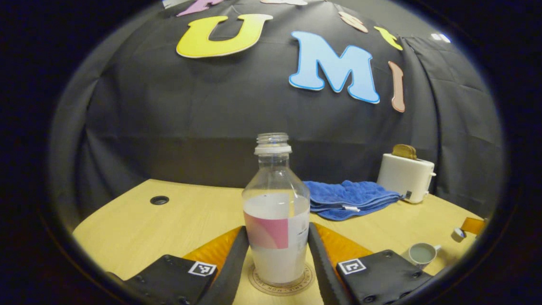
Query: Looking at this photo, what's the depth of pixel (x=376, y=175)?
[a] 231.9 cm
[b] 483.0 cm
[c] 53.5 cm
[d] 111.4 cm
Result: c
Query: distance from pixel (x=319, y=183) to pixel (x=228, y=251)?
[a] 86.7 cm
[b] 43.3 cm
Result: b
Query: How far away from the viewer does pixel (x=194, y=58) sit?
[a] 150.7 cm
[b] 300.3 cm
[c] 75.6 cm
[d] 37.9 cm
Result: d
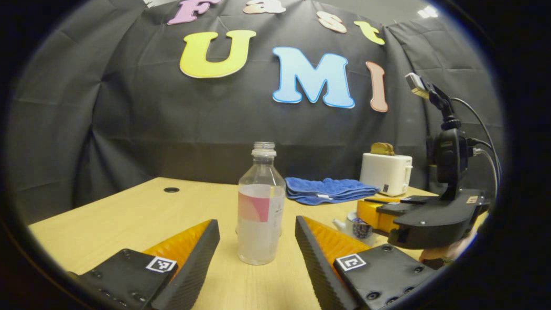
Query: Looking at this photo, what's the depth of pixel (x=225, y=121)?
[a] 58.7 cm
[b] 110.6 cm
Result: a
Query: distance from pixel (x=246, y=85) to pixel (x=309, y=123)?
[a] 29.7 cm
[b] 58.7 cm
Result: a
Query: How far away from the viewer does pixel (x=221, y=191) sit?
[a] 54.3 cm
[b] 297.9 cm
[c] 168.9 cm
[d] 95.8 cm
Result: a
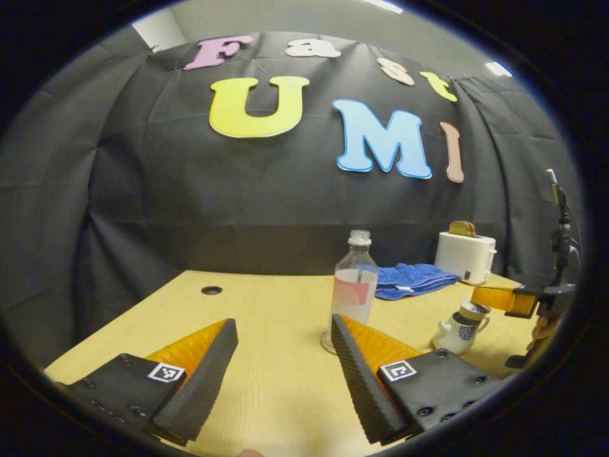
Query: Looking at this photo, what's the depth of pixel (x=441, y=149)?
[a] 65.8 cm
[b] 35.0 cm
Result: a
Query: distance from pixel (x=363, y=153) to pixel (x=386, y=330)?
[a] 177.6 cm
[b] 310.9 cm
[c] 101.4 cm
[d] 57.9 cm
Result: d
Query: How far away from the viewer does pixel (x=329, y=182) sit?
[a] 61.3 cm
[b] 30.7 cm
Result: a
